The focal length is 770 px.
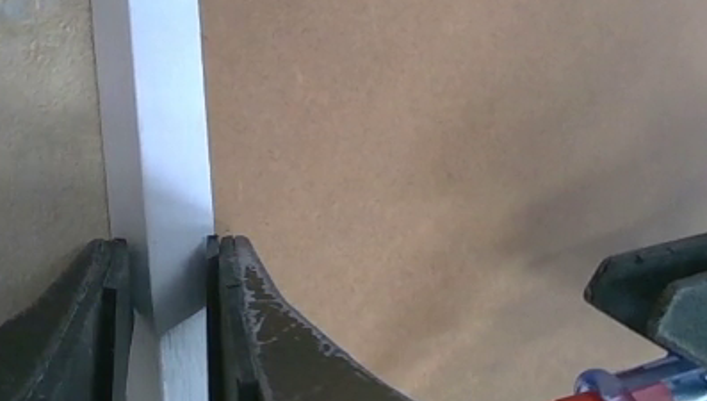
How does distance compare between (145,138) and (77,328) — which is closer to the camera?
(77,328)

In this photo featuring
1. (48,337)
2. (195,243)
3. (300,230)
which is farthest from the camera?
(300,230)

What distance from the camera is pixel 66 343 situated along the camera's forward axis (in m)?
0.091

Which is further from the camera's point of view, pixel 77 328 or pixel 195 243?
pixel 195 243

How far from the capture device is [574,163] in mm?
267

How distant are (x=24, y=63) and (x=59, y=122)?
0.013 metres

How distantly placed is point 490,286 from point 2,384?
17.8cm

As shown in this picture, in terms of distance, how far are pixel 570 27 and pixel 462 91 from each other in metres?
0.060

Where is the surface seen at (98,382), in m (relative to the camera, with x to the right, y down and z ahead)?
(-0.037, 0.027, 0.111)

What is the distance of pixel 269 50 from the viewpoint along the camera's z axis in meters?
0.164

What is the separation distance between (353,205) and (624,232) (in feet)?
0.470

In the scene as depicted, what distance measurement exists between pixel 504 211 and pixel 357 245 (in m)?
0.064

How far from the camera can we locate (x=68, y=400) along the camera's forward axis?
8.7cm

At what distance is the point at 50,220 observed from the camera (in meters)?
0.138

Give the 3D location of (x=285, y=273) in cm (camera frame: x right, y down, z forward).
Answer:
(-1.6, 1.6, 17.8)

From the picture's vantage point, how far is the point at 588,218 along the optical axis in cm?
27.7

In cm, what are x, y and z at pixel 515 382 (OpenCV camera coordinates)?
(4.8, 5.5, 25.3)

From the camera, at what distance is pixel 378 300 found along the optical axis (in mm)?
203

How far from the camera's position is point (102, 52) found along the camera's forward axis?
138 mm

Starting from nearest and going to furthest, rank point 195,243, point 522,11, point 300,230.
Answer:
point 195,243, point 300,230, point 522,11

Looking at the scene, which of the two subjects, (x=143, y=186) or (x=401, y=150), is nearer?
(x=143, y=186)

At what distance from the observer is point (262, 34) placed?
162mm

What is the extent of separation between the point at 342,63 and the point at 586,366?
0.519ft
